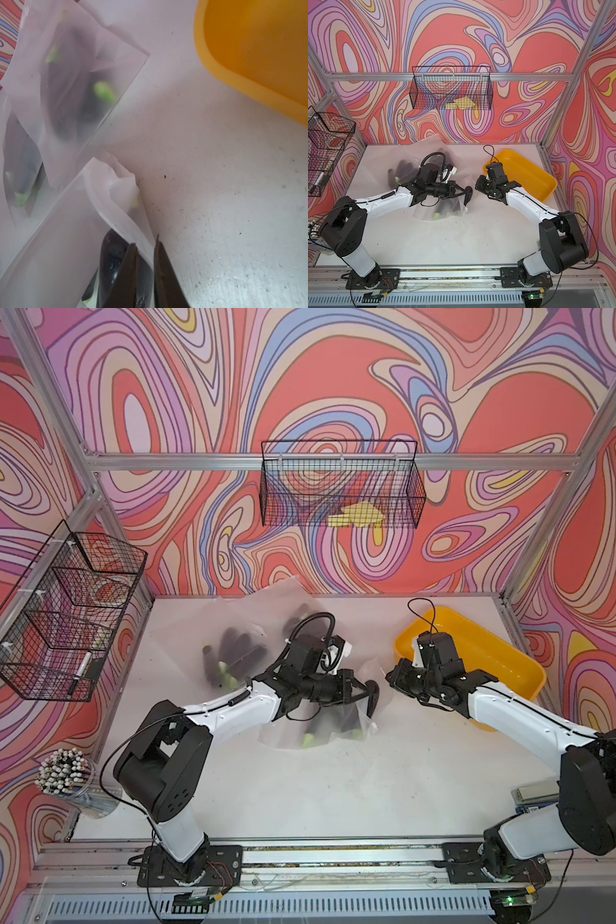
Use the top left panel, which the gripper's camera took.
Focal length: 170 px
Question: Estimate the distance from the camera to the table at (256,213). (Unit: inches) Round it.
Answer: About 7 inches

Question: Which object, pixel (159,50) or pixel (287,21), has more distance to the camera?
Answer: Pixel (159,50)

Question: Hey, which is nearer the camera, pixel (290,169) or pixel (190,214)?
Answer: Pixel (290,169)

